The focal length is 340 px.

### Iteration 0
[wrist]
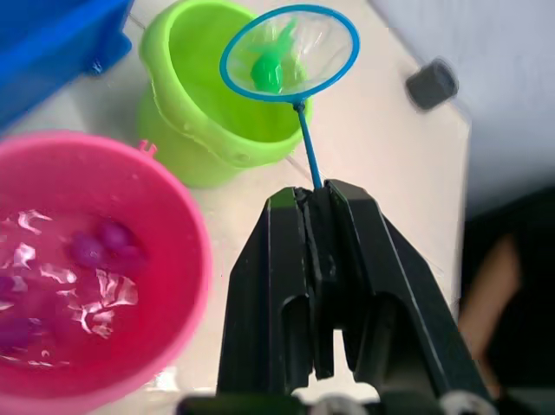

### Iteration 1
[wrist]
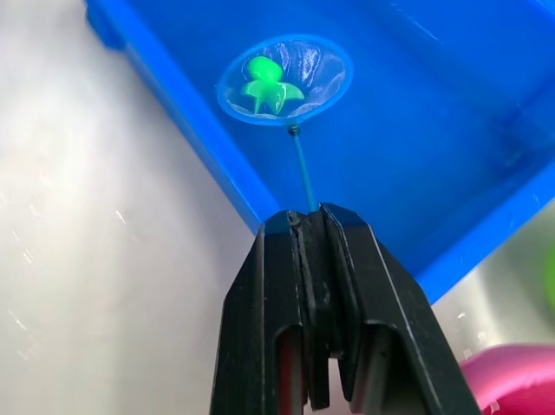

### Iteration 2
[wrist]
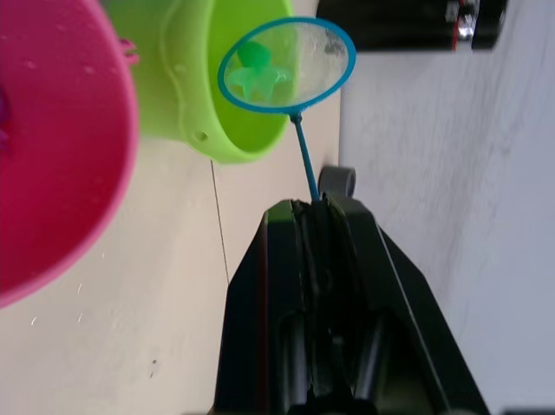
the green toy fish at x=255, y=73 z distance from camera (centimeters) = 18.2
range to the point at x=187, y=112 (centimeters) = 17.6
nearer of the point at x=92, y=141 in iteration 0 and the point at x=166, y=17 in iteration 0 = point at x=92, y=141 in iteration 0
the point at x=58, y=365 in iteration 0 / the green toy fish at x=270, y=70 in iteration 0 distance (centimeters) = 20.1
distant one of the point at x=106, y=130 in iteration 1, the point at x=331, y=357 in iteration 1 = point at x=106, y=130 in iteration 1
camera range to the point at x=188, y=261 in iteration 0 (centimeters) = 18.7
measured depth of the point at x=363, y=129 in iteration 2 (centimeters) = 71.6
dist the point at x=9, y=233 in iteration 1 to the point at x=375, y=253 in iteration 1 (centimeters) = 25.1
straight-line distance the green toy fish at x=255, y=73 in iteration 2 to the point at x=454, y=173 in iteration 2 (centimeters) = 61.6
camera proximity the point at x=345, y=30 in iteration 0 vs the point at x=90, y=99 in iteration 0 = point at x=345, y=30 in iteration 0
